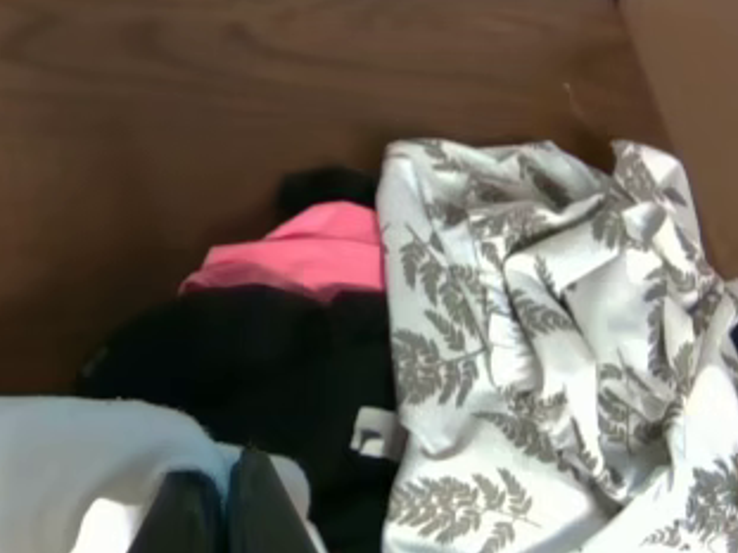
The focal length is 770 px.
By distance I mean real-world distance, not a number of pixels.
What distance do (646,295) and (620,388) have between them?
0.194 feet

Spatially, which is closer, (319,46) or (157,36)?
(157,36)

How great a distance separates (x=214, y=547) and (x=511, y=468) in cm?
38.0

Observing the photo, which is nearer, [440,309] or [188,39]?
[440,309]

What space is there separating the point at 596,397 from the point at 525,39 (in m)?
0.374

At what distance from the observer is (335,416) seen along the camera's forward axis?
0.434 meters

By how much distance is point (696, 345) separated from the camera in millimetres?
489

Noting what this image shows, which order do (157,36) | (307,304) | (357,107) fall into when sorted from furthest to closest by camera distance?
1. (357,107)
2. (157,36)
3. (307,304)

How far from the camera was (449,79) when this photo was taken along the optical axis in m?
0.647

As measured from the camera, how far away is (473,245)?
475 millimetres

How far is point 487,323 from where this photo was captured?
0.459 metres

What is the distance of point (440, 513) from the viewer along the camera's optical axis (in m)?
0.435

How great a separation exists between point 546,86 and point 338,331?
355 millimetres

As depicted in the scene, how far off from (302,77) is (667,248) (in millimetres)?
276

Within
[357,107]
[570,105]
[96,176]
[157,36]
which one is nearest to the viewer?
[96,176]

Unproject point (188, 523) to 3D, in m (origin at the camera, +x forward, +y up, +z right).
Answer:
(0.073, -0.024, -0.017)

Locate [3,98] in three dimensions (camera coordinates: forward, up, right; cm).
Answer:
(47.7, 11.9, -24.4)

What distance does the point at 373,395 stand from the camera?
446 mm

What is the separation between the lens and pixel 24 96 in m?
0.484

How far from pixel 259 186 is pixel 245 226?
34 millimetres

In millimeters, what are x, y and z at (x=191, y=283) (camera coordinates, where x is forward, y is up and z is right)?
(458, -5, -108)

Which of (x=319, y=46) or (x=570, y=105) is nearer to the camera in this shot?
(x=319, y=46)

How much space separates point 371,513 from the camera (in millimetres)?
436
